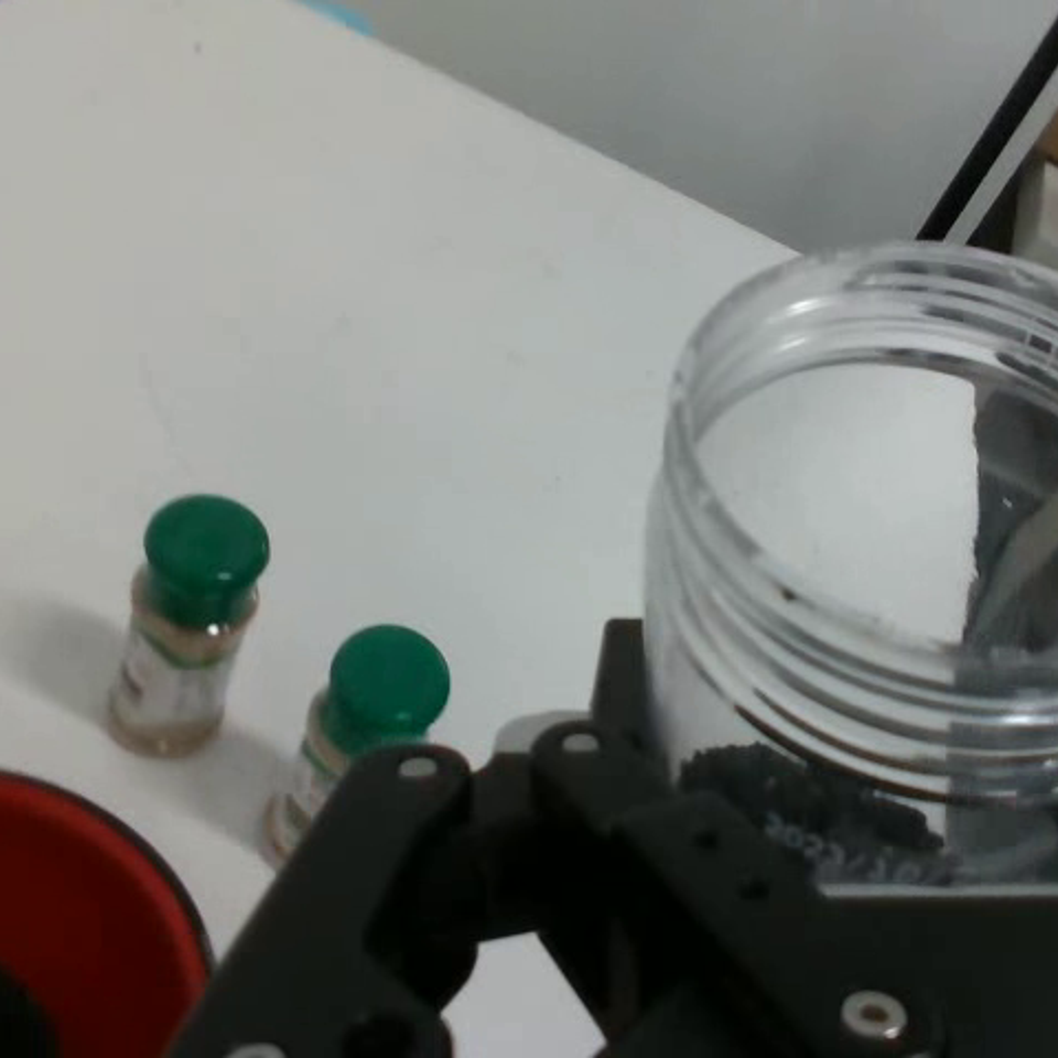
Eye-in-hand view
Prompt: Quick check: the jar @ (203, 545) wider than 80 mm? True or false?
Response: False

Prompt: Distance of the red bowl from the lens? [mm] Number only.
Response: 386

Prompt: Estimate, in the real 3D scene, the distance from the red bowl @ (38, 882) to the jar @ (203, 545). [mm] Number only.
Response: 106

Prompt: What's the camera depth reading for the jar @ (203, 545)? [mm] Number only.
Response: 404

